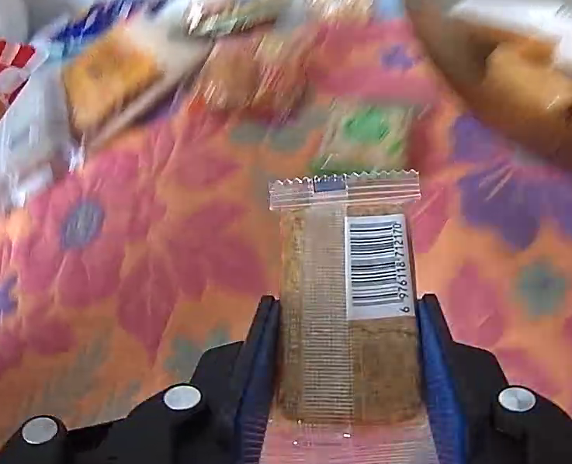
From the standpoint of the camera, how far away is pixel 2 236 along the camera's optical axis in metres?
0.261

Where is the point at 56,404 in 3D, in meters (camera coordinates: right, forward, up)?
(-0.104, 0.187, -0.078)

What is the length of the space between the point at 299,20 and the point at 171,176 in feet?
0.524

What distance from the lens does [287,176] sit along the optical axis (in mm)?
252

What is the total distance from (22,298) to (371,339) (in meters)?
0.200

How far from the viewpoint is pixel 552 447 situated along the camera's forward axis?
61mm

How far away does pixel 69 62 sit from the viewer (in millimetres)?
345

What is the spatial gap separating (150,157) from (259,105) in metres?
0.073

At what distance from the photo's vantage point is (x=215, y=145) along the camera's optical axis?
27.8cm

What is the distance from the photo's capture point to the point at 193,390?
8.3 centimetres

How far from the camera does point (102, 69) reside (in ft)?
1.021

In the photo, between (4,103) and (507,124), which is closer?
(4,103)

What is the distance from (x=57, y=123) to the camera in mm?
289

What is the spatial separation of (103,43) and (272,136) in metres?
0.176

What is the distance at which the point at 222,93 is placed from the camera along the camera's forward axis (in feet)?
0.929

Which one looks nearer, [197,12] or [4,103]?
[4,103]

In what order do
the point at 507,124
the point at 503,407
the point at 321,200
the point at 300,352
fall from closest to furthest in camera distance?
the point at 503,407
the point at 300,352
the point at 321,200
the point at 507,124

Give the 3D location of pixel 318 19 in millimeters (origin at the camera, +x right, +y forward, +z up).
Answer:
(22, 332, 158)

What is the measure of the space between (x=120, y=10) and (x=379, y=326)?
1.362 ft

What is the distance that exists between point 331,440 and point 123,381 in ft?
0.382

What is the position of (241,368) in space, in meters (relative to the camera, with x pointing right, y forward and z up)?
(-0.009, 0.091, -0.027)

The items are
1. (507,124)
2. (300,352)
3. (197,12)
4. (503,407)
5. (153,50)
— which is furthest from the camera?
(197,12)

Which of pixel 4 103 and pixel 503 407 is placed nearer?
pixel 503 407
